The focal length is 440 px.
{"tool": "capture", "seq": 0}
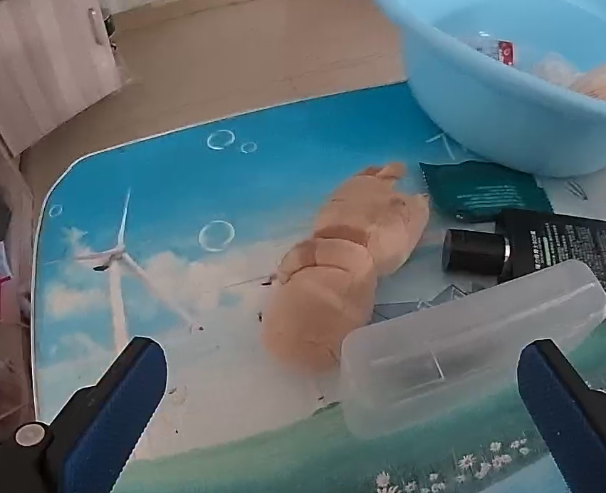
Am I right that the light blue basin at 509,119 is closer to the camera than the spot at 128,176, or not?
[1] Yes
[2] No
[1] Yes
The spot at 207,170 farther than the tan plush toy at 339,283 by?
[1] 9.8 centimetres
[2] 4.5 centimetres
[1] 9.8 centimetres
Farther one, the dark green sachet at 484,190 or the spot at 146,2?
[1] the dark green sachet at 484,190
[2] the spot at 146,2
[2] the spot at 146,2
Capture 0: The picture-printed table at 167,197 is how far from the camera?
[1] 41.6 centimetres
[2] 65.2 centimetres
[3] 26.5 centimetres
[3] 26.5 centimetres
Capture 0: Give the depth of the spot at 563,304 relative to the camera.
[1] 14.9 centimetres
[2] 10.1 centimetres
[1] 14.9 centimetres
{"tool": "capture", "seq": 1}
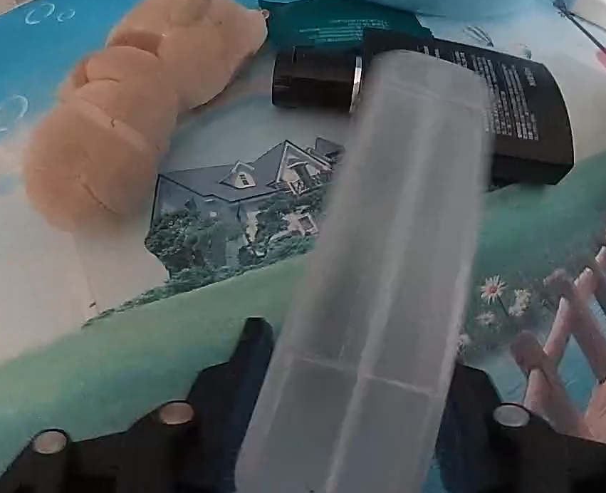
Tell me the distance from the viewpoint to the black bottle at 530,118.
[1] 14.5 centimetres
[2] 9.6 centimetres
[1] 14.5 centimetres
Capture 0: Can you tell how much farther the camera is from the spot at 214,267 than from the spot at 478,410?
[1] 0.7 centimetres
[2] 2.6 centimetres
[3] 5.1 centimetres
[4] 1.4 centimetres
[3] 5.1 centimetres
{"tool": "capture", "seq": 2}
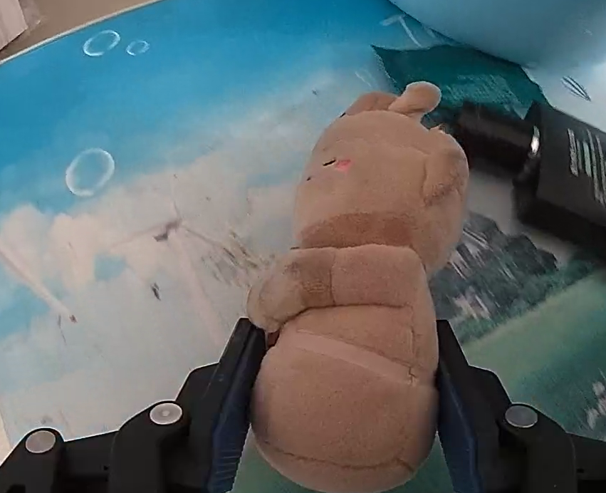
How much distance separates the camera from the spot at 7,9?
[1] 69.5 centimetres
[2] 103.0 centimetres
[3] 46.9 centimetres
[1] 69.5 centimetres
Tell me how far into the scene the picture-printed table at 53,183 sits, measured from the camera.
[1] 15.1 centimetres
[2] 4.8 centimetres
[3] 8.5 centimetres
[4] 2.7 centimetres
[1] 15.1 centimetres
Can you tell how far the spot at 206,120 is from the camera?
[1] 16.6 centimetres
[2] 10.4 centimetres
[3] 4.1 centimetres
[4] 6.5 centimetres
[1] 16.6 centimetres
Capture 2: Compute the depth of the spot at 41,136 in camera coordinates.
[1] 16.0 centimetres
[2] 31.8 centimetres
[1] 16.0 centimetres
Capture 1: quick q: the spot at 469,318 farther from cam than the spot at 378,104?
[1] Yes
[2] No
[1] Yes
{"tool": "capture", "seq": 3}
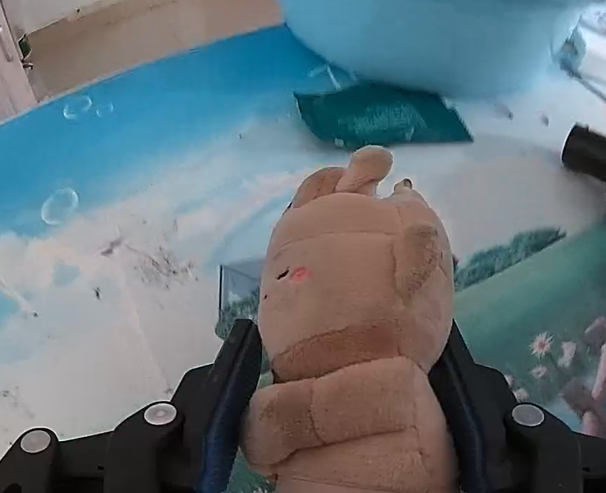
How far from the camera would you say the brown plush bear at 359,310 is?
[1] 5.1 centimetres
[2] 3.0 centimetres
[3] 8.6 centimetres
[3] 8.6 centimetres
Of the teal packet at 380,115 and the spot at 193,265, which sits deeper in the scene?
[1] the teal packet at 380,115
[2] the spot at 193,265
[1] the teal packet at 380,115
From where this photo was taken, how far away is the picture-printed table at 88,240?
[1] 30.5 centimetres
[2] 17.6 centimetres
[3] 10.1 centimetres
[2] 17.6 centimetres
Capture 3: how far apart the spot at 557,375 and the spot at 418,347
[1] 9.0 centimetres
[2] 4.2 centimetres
[1] 9.0 centimetres
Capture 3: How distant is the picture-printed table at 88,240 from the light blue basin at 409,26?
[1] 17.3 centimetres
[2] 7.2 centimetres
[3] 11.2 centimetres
[1] 17.3 centimetres
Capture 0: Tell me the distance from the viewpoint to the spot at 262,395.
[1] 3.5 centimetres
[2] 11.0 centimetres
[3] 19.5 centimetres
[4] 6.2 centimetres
[3] 19.5 centimetres
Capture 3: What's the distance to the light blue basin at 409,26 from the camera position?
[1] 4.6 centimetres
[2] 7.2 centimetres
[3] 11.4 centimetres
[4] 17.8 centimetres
[4] 17.8 centimetres
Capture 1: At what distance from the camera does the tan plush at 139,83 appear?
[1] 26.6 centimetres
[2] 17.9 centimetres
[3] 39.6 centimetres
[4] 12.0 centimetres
[4] 12.0 centimetres
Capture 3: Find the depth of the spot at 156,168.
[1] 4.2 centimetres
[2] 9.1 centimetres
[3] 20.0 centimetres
[3] 20.0 centimetres
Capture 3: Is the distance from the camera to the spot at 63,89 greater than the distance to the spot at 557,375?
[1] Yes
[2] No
[1] Yes
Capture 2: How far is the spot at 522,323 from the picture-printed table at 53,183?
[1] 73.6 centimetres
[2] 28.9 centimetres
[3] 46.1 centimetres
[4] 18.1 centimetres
[4] 18.1 centimetres
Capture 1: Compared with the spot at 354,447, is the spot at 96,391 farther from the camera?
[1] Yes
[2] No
[1] Yes
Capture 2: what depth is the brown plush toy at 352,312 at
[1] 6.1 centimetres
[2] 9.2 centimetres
[2] 9.2 centimetres
